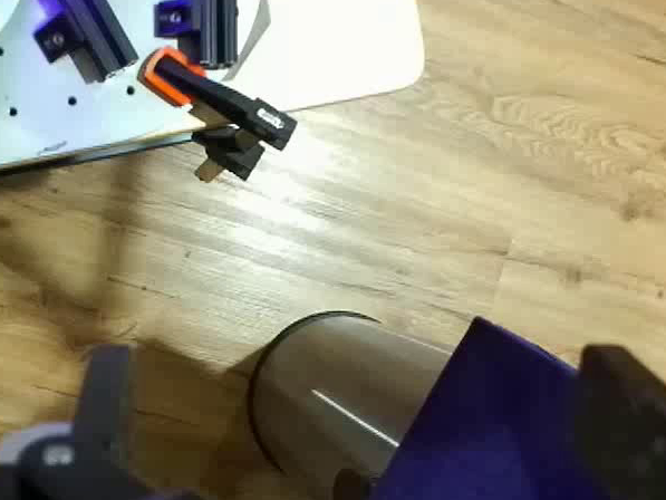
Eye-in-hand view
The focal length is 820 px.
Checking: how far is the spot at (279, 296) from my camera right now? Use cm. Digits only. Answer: 136.1
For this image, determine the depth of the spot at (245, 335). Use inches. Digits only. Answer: 52.9
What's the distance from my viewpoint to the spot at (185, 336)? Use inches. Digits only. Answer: 51.5
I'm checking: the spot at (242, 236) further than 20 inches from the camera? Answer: Yes
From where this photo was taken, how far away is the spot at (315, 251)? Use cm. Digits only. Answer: 138.0
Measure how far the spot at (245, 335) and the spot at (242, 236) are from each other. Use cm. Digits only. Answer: 16.4
